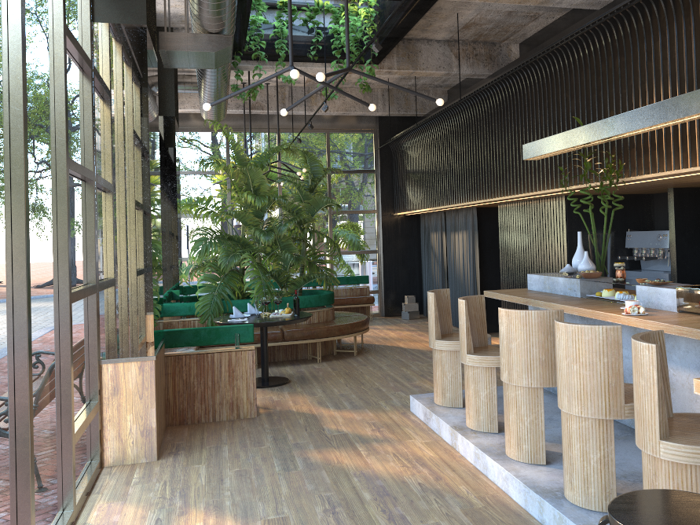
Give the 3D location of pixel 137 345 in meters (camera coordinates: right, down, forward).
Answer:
(-1.56, 0.61, 5.41)

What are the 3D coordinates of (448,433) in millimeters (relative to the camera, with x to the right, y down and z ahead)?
(763, 1314, 5420)

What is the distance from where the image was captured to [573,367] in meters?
3.63

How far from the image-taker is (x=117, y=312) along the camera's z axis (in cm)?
537

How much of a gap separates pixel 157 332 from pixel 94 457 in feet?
3.26

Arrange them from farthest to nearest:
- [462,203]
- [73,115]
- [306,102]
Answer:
[306,102], [462,203], [73,115]

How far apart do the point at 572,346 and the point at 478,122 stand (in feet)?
20.2

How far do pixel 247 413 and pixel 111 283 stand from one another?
191 cm

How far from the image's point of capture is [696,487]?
2830 millimetres

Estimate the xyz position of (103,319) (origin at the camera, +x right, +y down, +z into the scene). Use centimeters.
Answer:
(-180, 41, 535)

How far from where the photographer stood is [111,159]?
5.33 m

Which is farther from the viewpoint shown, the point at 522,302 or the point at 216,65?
the point at 216,65

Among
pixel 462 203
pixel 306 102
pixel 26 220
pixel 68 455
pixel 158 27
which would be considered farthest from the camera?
pixel 306 102

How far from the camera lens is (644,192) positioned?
786 centimetres

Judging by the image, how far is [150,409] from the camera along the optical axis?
5434 mm

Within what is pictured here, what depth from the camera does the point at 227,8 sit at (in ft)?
18.9

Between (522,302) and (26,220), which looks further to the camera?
(522,302)

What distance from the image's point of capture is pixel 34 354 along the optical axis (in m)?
3.75

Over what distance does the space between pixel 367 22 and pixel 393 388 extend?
4.24m

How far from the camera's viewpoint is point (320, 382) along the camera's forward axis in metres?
7.99

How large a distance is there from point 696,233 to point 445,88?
23.2 ft

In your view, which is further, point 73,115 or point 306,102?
point 306,102

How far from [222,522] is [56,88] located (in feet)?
8.95
